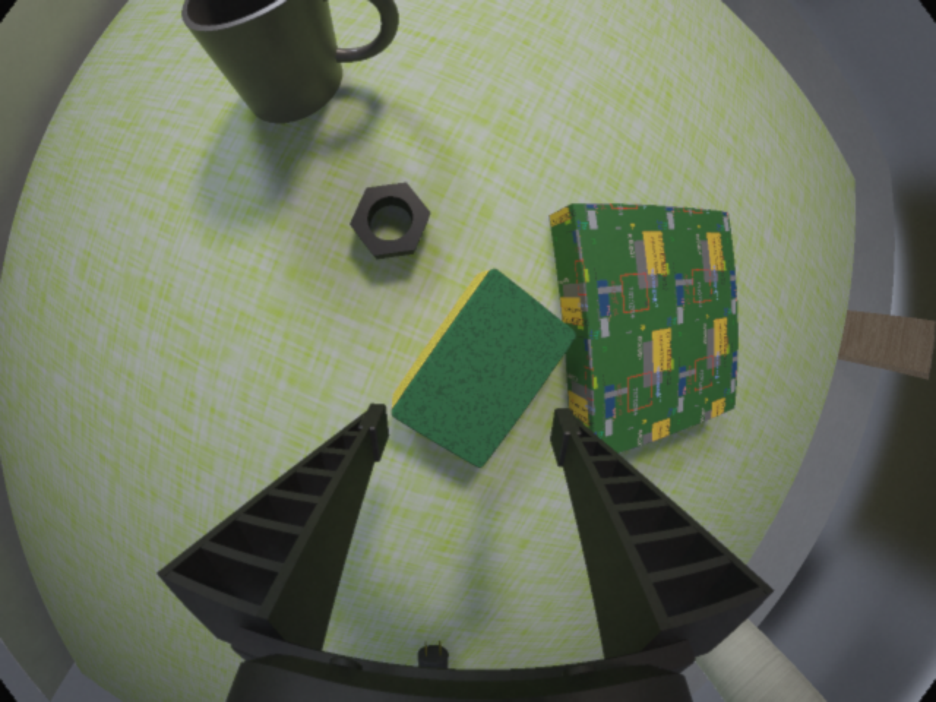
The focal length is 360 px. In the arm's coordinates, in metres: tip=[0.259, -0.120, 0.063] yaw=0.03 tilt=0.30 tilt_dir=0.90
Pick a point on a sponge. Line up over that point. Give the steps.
Sponge: pixel (481, 367)
Spot straight below the gripper: (451, 389)
Offset right in the picture ≈ 0.016 m
Offset up in the picture ≈ 0.012 m
Picture right, in the arm's axes = (cos(yaw), sin(yaw)) = (cos(0.03), sin(0.03)) = (1.000, 0.030)
Picture up, in the arm's axes = (-sin(yaw), cos(yaw)) = (-0.030, 1.000)
Move = offset right × picture right + offset up × picture up = 0.016 × (1.000, 0.030) + 0.012 × (-0.030, 1.000) = (0.016, 0.012) m
New position = tip + move = (0.259, -0.120) + (0.016, 0.012) = (0.275, -0.108) m
Length of the move = √(0.016² + 0.012²) = 0.02000 m
Already lined up (within 0.02 m)? 0.02000 ≥ 0.02, so no
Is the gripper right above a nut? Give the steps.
Nut: pixel (389, 199)
Spot straight below the gripper: (451, 389)
Offset right in the picture ≈ -0.033 m
Offset up in the picture ≈ 0.102 m
Picture right, in the arm's axes = (cos(yaw), sin(yaw)) = (cos(0.03), sin(0.03)) = (1.000, 0.030)
Picture up, in the arm's axes = (-sin(yaw), cos(yaw)) = (-0.030, 1.000)
Move = offset right × picture right + offset up × picture up = -0.033 × (1.000, 0.030) + 0.102 × (-0.030, 1.000) = (-0.036, 0.101) m
New position = tip + move = (0.259, -0.120) + (-0.036, 0.101) = (0.223, -0.019) m
Length of the move = √((-0.036)² + 0.101²) = 0.107 m
Lined up (within 0.02 m)? 0.107 ≥ 0.02, so no
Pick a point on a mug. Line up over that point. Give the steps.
Mug: pixel (281, 50)
Spot straight below the gripper: (451, 389)
Offset right in the picture ≈ -0.089 m
Offset up in the picture ≈ 0.167 m
Picture right, in the arm's axes = (cos(yaw), sin(yaw)) = (cos(0.03), sin(0.03)) = (1.000, 0.030)
Picture up, in the arm's axes = (-sin(yaw), cos(yaw)) = (-0.030, 1.000)
Move = offset right × picture right + offset up × picture up = -0.089 × (1.000, 0.030) + 0.167 × (-0.030, 1.000) = (-0.094, 0.164) m
New position = tip + move = (0.259, -0.120) + (-0.094, 0.164) = (0.165, 0.044) m
Length of the move = √((-0.094)² + 0.164²) = 0.189 m
Already lined up (within 0.02 m)? 0.189 ≥ 0.02, so no
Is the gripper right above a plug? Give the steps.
Plug: pixel (433, 655)
Spot straight below the gripper: (451, 389)
Offset right in the picture ≈ -0.013 m
Offset up in the picture ≈ -0.261 m
Picture right, in the arm's axes = (cos(yaw), sin(yaw)) = (cos(0.03), sin(0.03)) = (1.000, 0.030)
Picture up, in the arm's axes = (-sin(yaw), cos(yaw)) = (-0.030, 1.000)
Move = offset right × picture right + offset up × picture up = -0.013 × (1.000, 0.030) + (-0.261) × (-0.030, 1.000) = (-0.005, -0.261) m
New position = tip + move = (0.259, -0.120) + (-0.005, -0.261) = (0.254, -0.381) m
Length of the move = √((-0.005)² + (-0.261)²) = 0.261 m
Lined up (within 0.02 m)? 0.261 ≥ 0.02, so no
